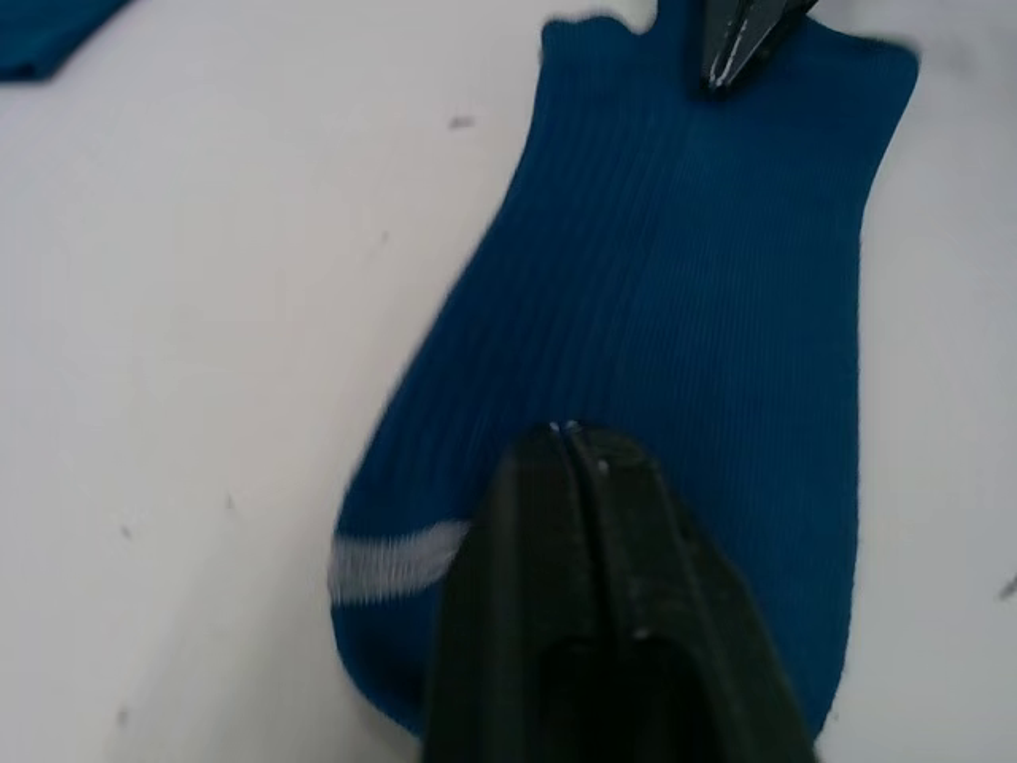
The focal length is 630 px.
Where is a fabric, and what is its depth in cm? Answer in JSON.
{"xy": [658, 286], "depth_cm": 11.8}
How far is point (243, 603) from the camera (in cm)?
9.5
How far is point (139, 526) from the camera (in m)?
0.104
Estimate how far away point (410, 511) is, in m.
0.095
